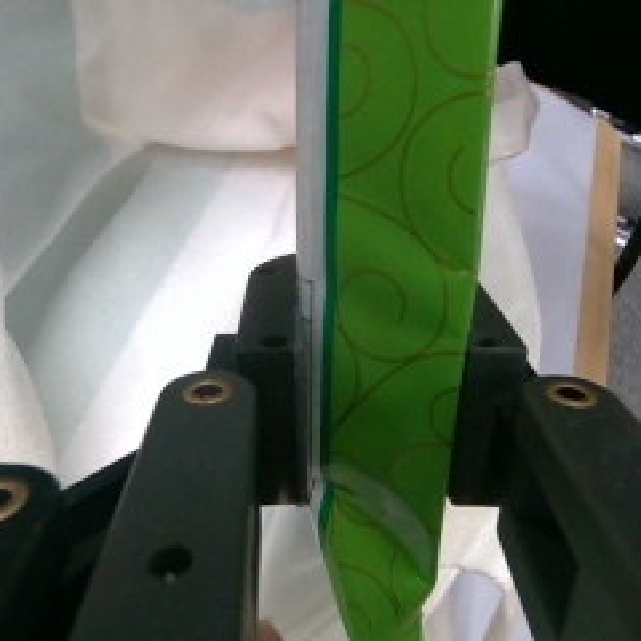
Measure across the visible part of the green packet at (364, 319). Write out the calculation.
Actual size ≈ 2.3 cm
Endpoints: (308, 319), (468, 319)
Apparent size = 468 − 308 = 160 px
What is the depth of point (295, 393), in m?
0.09
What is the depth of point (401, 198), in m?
0.07
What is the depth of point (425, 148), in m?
0.07
